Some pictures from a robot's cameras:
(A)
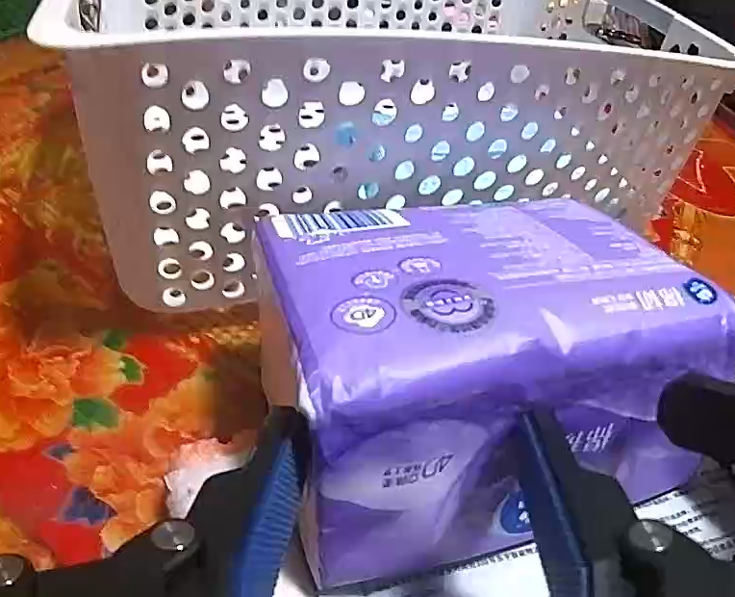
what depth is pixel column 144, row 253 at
194 mm.
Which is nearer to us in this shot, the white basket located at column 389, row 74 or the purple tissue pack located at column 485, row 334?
The purple tissue pack.
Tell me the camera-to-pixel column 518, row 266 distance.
144 mm.
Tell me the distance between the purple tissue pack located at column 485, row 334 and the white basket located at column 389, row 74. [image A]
90 mm.
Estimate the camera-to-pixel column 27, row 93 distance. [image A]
357 mm.
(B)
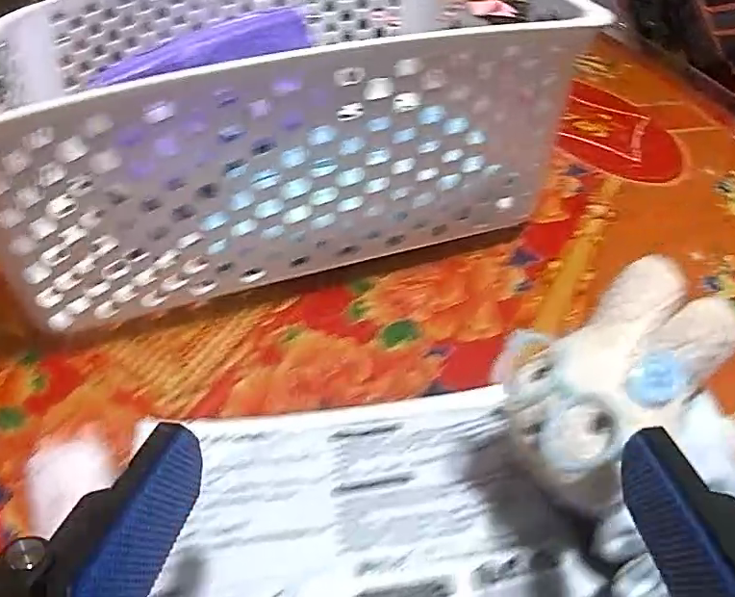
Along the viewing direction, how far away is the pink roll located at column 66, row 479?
177 mm.
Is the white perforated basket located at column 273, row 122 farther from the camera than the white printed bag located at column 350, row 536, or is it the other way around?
The white perforated basket.
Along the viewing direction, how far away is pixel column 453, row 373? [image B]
246 mm.
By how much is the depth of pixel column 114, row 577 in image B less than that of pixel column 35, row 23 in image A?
59 mm.
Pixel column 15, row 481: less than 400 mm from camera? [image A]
Yep.
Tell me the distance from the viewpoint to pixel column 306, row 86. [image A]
161 mm.
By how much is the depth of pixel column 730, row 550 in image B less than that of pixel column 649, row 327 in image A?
58 mm.
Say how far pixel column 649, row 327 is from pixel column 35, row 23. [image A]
184 mm.
